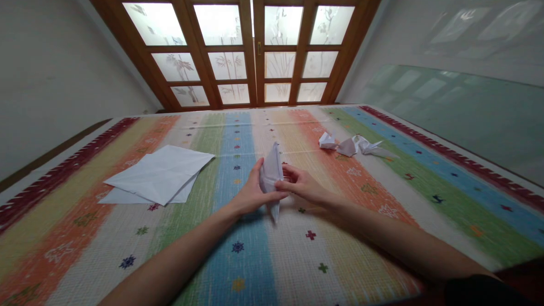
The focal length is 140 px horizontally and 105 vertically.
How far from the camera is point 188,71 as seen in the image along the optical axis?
158.3 centimetres

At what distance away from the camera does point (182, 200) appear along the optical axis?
34.6 centimetres

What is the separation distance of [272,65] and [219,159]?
1.96 metres

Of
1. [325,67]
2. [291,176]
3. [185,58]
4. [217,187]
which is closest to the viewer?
[291,176]

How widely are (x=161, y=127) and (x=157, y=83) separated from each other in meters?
1.73

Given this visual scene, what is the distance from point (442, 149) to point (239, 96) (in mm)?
2140

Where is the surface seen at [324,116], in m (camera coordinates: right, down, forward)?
(0.260, -0.242, 0.719)

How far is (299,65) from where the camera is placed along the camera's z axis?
1748 mm

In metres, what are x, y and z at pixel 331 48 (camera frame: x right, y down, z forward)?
(0.686, -1.603, 1.624)

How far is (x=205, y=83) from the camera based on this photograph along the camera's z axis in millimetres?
1757

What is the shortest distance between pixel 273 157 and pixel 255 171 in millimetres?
65

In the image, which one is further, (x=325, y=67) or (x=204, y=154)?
(x=325, y=67)

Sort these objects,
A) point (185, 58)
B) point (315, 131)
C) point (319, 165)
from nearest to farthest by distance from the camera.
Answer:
point (319, 165)
point (315, 131)
point (185, 58)

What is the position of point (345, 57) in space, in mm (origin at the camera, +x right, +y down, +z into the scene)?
(894, -1539, 1728)

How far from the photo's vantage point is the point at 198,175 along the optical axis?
0.41 meters

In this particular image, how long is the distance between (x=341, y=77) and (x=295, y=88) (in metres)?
0.63

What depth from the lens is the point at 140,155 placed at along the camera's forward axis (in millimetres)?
468

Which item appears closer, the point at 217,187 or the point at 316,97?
the point at 217,187

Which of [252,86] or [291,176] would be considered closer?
[291,176]

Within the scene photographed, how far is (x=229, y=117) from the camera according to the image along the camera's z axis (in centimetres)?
70.2

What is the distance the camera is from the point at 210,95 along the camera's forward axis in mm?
1912

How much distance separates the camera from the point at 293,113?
73.6 centimetres

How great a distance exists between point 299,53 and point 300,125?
1687 millimetres
